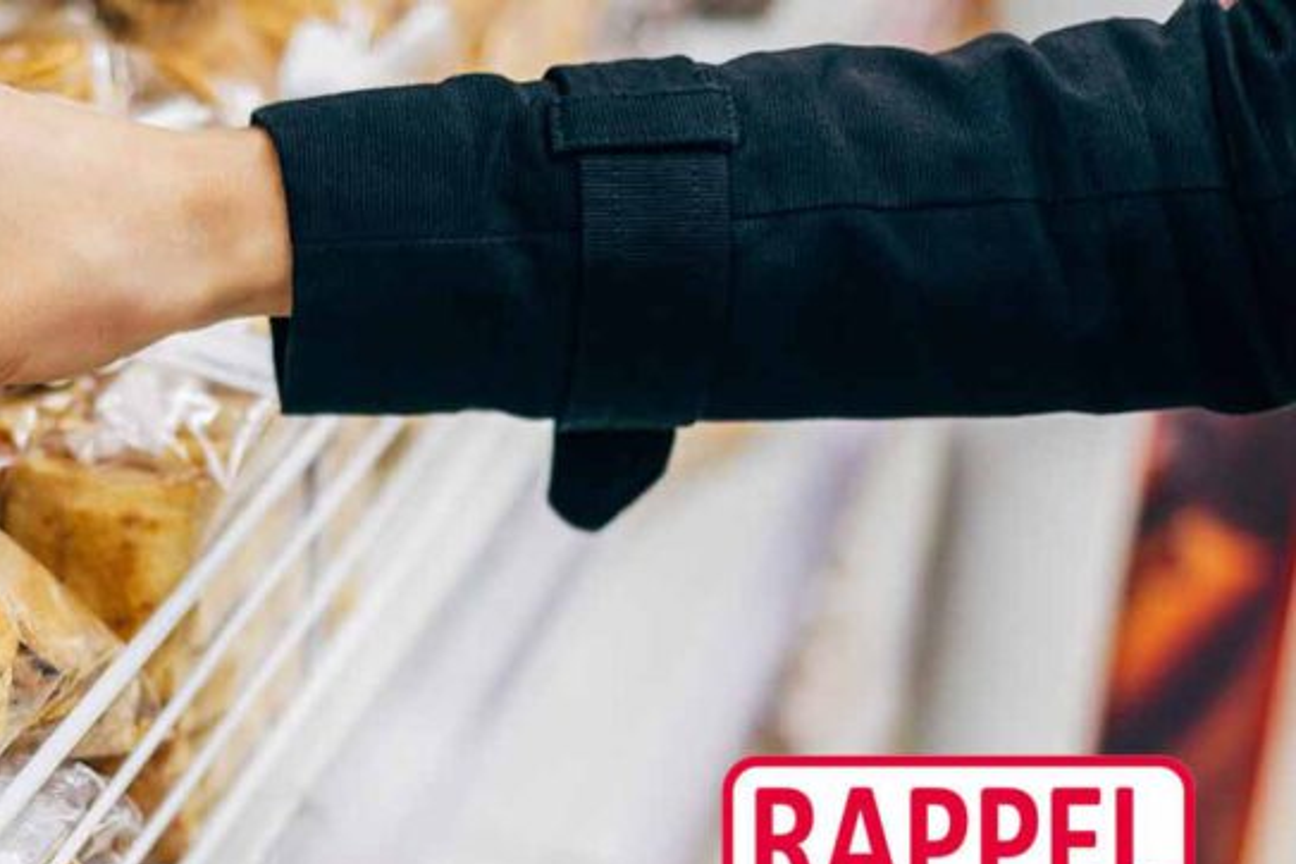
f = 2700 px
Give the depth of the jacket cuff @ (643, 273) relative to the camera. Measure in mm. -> around 955 mm
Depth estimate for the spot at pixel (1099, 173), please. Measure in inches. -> around 38.5 in
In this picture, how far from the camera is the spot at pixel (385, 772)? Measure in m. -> around 1.138 m
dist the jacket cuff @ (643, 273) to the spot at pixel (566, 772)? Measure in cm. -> around 37.2 cm
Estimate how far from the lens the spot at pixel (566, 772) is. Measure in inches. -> around 49.8 in
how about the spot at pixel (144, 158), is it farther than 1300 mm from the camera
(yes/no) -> no
